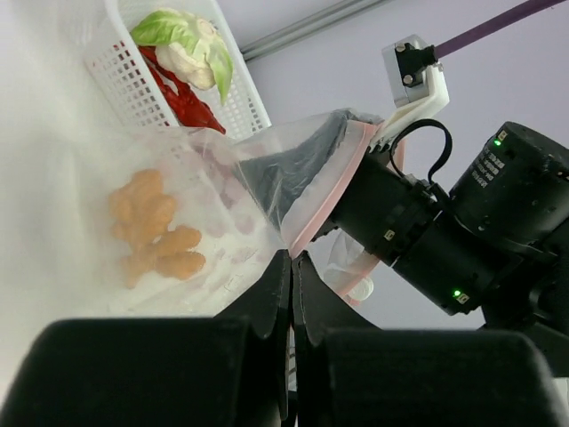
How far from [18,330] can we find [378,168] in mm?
339

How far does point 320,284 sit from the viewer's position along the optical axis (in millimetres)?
105

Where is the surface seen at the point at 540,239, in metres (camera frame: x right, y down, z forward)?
(0.139, 0.014, 0.189)

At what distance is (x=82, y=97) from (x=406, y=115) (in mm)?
388

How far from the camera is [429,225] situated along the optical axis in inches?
8.65

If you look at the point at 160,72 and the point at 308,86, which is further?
the point at 308,86

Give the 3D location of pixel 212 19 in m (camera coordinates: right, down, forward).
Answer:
(-0.124, -0.315, 0.556)

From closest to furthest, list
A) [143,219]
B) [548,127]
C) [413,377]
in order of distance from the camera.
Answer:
1. [413,377]
2. [143,219]
3. [548,127]

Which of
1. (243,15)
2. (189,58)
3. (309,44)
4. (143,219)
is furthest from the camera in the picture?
(309,44)

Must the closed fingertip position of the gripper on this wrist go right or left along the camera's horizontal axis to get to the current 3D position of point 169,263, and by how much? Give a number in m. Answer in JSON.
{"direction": "left", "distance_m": 0.123}

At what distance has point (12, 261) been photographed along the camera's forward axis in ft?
1.03

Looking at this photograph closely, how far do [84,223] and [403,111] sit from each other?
0.35 meters

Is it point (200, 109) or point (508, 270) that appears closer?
point (508, 270)

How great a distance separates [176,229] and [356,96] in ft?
1.81

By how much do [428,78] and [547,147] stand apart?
7.4 centimetres

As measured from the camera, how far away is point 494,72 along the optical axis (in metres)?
0.65

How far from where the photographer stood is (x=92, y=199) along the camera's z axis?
395 mm

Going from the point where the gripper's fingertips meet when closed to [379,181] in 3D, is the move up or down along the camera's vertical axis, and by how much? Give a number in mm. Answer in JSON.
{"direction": "up", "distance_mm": 41}

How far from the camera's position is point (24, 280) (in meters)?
0.32

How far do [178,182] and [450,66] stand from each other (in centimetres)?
59.6

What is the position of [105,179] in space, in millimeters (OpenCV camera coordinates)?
(-216, -41, 406)

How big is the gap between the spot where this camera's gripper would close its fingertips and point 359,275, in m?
0.12

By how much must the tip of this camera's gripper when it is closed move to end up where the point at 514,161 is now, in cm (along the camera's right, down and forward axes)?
(11.3, -4.6, 2.4)

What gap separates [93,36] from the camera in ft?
1.30

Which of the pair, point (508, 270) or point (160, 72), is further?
point (160, 72)

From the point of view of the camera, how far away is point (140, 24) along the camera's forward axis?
0.45 meters

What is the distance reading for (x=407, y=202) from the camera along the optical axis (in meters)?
0.23
